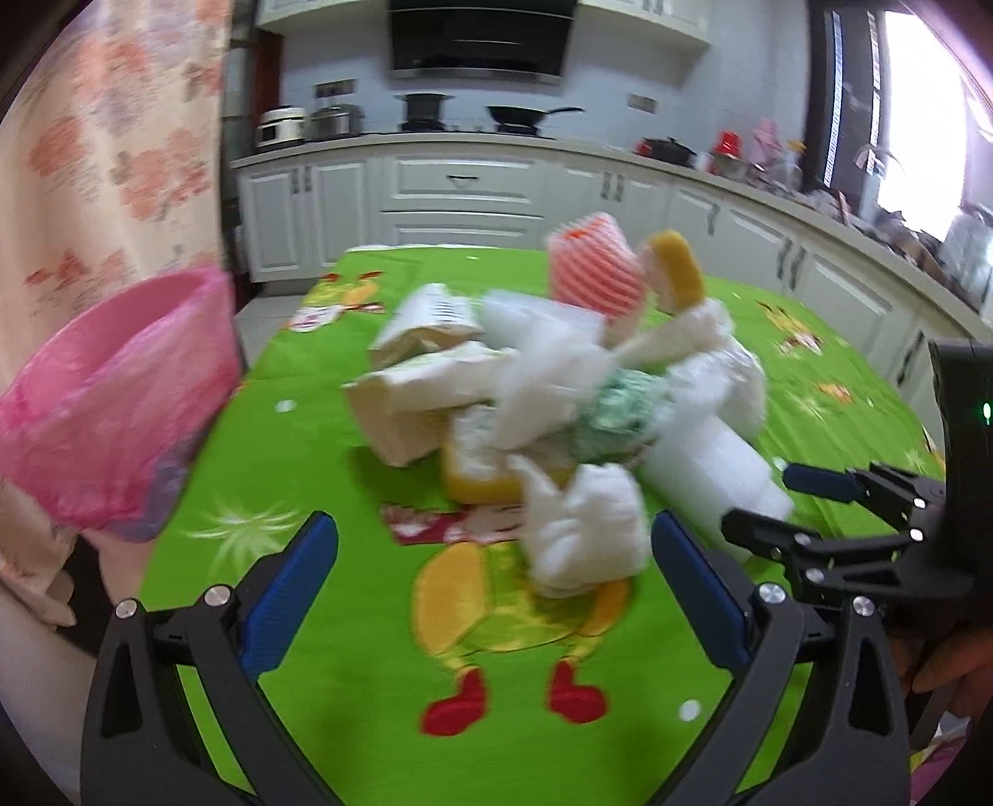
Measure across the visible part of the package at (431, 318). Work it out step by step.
True span ≈ 7.2 cm
Edge pixels: (374, 340), (471, 304)
Apparent span = √((471 - 374)² + (340 - 304)²) = 103 px
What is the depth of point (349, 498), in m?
0.187
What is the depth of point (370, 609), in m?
0.144
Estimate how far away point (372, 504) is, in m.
0.186
